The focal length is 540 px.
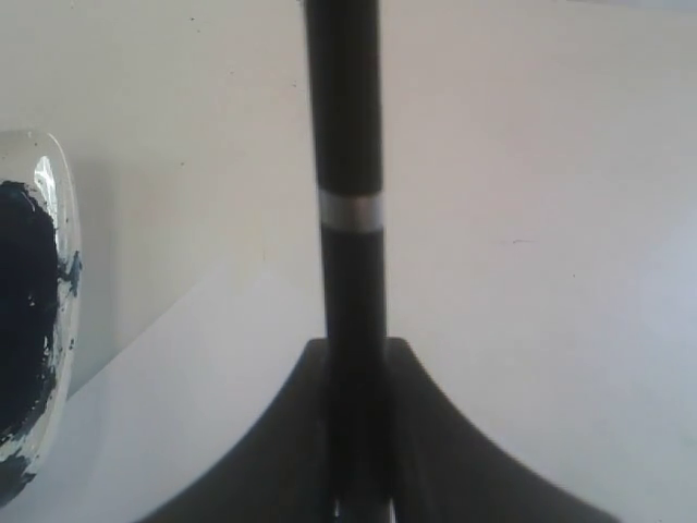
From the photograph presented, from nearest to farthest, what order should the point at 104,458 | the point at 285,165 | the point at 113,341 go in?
the point at 104,458
the point at 113,341
the point at 285,165

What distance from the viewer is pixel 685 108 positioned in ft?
1.323

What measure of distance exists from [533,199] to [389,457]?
287 millimetres

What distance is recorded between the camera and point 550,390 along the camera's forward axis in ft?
0.944

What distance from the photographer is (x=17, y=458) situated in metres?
0.245

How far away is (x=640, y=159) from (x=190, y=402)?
1.088ft

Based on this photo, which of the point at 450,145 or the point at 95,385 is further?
the point at 450,145

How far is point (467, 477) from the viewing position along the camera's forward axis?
2.64 inches

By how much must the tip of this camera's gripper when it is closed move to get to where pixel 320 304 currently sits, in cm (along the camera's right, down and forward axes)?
(-1.7, 0.5, 19.2)

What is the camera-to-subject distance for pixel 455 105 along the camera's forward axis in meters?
0.402

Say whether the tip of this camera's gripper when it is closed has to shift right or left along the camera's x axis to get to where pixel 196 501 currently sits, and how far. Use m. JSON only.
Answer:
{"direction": "left", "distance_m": 0.019}

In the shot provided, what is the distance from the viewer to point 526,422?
278 millimetres

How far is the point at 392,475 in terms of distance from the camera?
98 millimetres

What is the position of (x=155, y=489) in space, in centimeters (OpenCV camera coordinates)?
(-9.2, 12.0, 25.9)

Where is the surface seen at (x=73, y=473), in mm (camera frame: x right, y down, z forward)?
(-133, 114, 262)

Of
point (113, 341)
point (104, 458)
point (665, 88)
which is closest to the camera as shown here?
point (104, 458)

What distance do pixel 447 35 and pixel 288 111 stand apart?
15.4 cm

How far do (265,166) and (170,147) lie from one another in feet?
0.224

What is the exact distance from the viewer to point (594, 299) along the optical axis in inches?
12.48

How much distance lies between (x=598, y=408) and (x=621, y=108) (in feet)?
0.759

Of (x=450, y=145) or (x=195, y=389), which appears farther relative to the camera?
(x=450, y=145)

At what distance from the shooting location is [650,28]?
453mm

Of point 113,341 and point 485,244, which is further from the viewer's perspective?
point 485,244

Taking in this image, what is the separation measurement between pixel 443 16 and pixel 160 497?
406 millimetres

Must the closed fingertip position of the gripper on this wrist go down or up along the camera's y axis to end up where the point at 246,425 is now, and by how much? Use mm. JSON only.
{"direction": "down", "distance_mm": 62}

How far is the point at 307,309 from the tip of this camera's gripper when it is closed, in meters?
0.192

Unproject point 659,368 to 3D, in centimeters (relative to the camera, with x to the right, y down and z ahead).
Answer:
(17.0, 7.1, 29.5)
